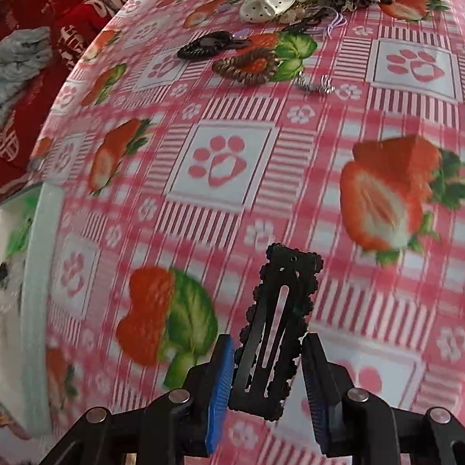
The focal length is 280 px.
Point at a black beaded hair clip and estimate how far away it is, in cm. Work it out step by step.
Location: (276, 326)
Endpoints: (246, 324), (300, 339)
Span in pixels = √((300 − 246)² + (339 − 324)²) = 56 px
Real span ≈ 2.5 cm
Distance from the camera = focal length × real span ÷ span in pixels = 280 × 2.5 ÷ 56 = 12.5 cm
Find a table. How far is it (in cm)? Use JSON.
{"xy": [410, 99], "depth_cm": 14.9}
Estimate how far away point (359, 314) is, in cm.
14.4
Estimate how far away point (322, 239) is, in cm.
15.7
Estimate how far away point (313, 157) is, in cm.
16.6
